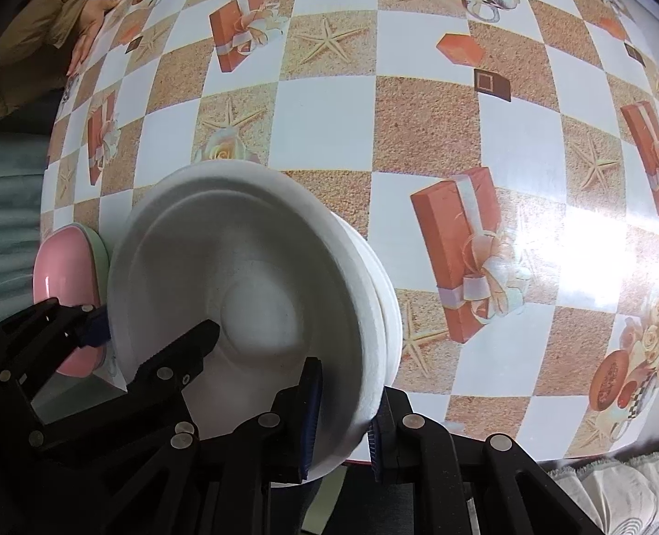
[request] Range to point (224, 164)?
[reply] 3.5 inches
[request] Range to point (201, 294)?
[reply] 5.5 inches
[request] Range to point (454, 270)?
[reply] 6.1 inches
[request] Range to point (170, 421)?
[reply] 3.1 inches
